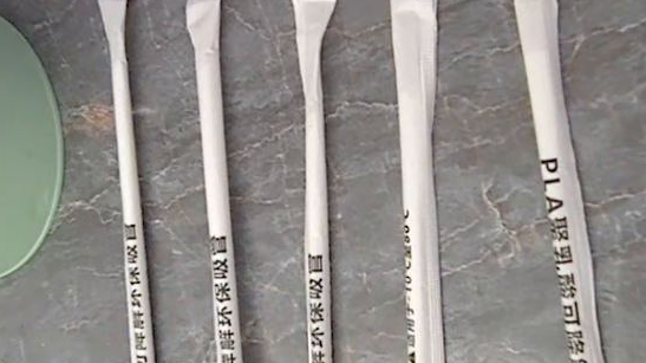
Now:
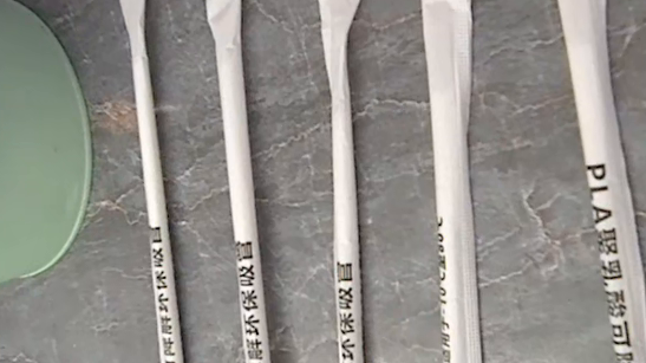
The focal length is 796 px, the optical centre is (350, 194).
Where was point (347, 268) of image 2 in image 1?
[318, 260]
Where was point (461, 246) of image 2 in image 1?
[425, 237]
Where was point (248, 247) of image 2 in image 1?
[222, 242]
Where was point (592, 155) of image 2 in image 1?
[545, 150]
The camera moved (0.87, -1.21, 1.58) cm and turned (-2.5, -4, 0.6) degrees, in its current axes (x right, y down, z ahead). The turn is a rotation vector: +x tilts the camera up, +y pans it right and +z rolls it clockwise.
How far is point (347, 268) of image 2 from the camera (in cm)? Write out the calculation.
In image 1: (318, 260)
Lens distortion: small
With the camera's turn undone = (318, 260) rotated by (2.5, 4, -0.6) degrees = (374, 225)
Disparity in y = 225 − 268 = -43 px
Pixels from centre = 225 − 194 = 31 px
Depth = (focal length × move down − pixels from centre × move ahead) ÷ disparity = (796 × (-1.21) − 31 × 1.58) ÷ (-43) = (-963.16 − 48.98) ÷ (-43) = -1012.14 ÷ (-43) = 23.5 cm
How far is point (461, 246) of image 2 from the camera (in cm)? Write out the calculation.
In image 1: (425, 237)
Lens distortion: small
With the camera's turn undone = (425, 237) rotated by (2.5, 4, -0.6) degrees = (482, 201)
Disparity in y = 201 − 246 = -45 px
Pixels from centre = 201 − 194 = 7 px
Depth = (focal length × move down − pixels from centre × move ahead) ÷ disparity = (796 × (-1.21) − 7 × 1.58) ÷ (-45) = (-963.16 − 11.06) ÷ (-45) = -974.22 ÷ (-45) = 21.6 cm
